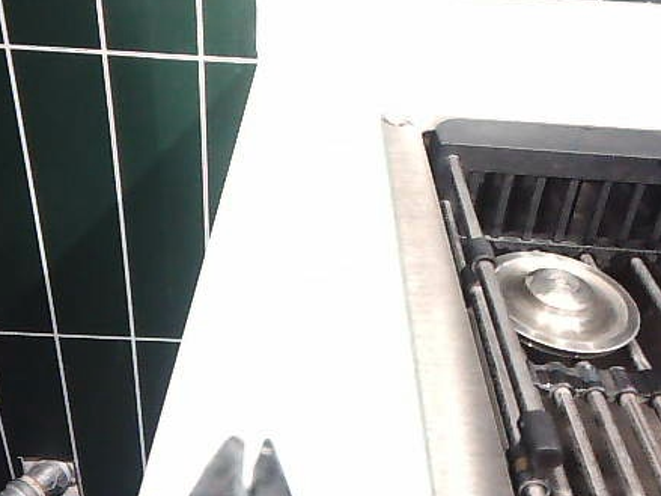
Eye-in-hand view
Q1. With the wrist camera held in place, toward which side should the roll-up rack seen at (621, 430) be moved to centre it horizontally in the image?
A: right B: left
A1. B: left

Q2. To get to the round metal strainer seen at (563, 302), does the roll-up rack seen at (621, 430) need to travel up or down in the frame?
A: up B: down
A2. A: up

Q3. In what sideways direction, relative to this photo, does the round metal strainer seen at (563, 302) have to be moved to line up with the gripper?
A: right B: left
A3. B: left

